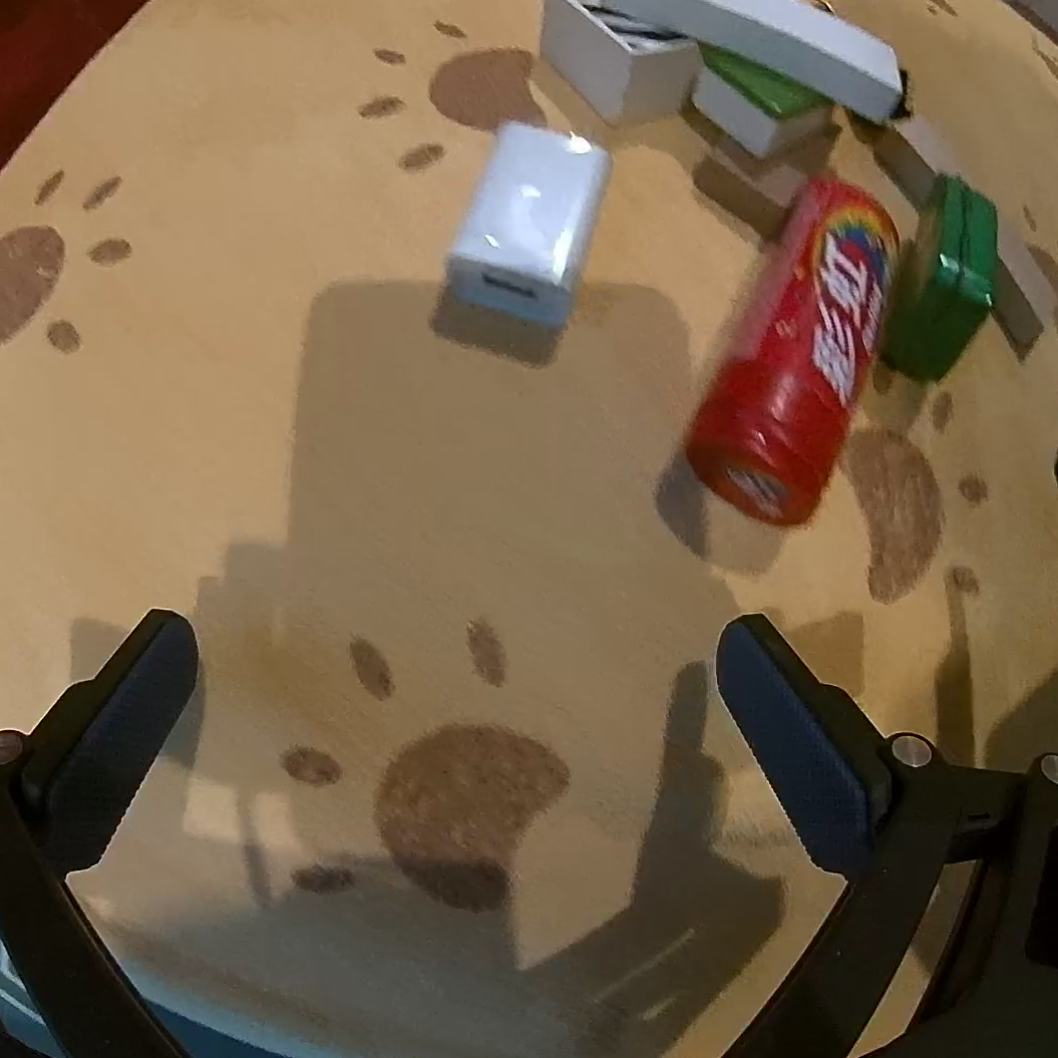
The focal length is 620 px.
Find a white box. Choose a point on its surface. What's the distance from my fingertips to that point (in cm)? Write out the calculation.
Where the fingertips would meet: at (451, 598), depth ≈ 13.1 cm
White box: at (521, 243), depth ≈ 13.1 cm
Forward = object depth - fingertip depth = 13.1 - 13.1 = 0.0 cm
Right of the fingertips ≈ 1.5 cm
Down from the fingertips ≈ -7.8 cm
Straight-line distance = sqrt(forward^2 + right^2 + down^2) = sqrt(0.0^2 + 1.5^2 + (-7.8)^2) = 7.9 cm
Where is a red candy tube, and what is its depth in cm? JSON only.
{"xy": [766, 432], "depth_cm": 11.3}
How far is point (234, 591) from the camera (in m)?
0.125
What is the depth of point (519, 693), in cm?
12.2
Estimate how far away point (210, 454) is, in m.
0.134
